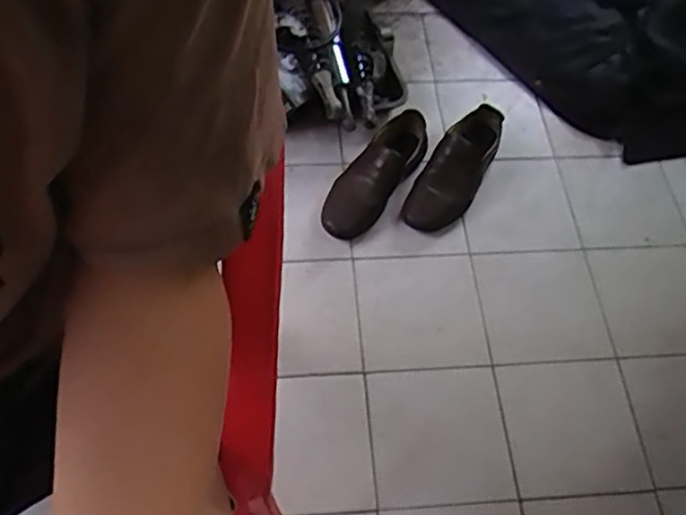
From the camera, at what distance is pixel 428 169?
3.757ft

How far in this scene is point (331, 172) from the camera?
1.23 m

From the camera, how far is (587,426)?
3.348 feet

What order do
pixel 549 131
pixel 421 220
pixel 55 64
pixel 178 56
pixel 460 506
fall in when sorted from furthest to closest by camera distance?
pixel 549 131
pixel 421 220
pixel 460 506
pixel 178 56
pixel 55 64

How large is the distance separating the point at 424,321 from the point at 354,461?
9.58 inches

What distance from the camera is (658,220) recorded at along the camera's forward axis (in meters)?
1.20

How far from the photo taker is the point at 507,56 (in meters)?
1.41

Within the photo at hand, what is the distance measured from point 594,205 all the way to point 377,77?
45.8 centimetres

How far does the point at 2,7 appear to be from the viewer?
204 mm

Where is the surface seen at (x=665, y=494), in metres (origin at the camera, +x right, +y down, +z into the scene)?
(0.460, 0.338, 0.961)

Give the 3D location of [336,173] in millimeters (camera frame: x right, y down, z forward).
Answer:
(-11, -152, 1221)

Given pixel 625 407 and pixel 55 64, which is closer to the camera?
pixel 55 64

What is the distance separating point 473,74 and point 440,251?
1.545ft

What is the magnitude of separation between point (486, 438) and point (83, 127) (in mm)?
844

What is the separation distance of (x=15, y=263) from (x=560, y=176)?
1101 mm

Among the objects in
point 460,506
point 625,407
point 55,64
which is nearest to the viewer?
point 55,64

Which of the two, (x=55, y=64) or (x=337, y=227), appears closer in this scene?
(x=55, y=64)

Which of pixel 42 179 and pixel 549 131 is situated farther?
pixel 549 131

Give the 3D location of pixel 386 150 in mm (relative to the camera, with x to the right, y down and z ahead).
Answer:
(72, -179, 1125)

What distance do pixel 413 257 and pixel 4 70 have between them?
36.42 inches

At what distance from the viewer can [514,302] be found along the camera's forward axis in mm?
1136

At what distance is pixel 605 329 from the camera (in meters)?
1.10

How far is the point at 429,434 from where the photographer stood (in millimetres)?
983
